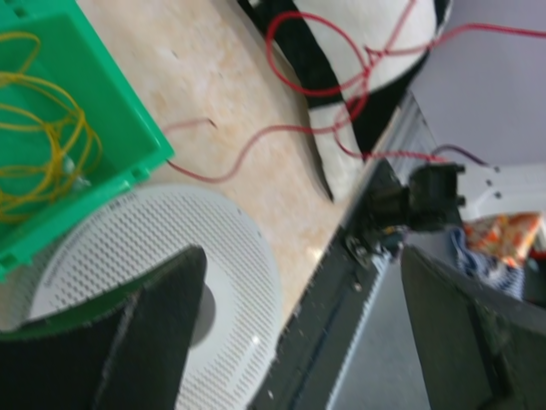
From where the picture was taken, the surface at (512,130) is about 0.708 m away.
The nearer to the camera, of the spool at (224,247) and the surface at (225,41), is the spool at (224,247).
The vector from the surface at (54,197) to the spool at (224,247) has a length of 0.134 m.
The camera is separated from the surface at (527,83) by 0.637 m.
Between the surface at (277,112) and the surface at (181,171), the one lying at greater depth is the surface at (277,112).
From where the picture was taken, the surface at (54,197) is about 0.291 m away.
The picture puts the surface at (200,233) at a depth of 0.302 m.
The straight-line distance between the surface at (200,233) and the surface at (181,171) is 0.096 m.
